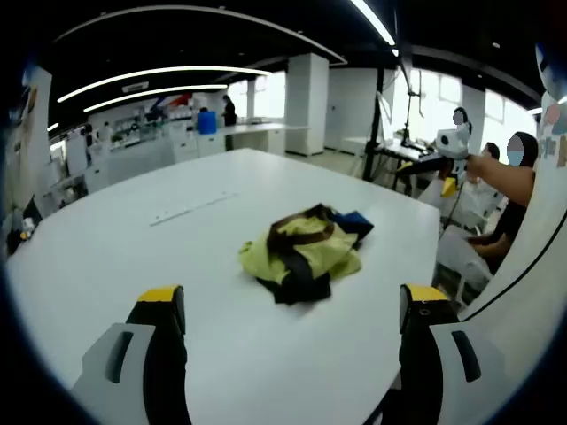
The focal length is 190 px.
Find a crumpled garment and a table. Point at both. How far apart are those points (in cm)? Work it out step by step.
Crumpled garment: at (306, 251), depth ≈ 28.7 cm
Table: at (133, 257), depth ≈ 29.2 cm
Difference across the image ≈ 36.8 cm
Depth difference = 29.2 - 28.7 = 0.5 cm
Distance = √(difference across the image² + depth difference²) = √(36.8² + 0.5²) = 36.8 cm
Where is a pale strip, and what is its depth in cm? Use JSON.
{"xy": [190, 209], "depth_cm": 47.3}
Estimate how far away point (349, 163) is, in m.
3.933
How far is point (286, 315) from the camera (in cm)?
23.6
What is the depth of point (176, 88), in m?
4.455
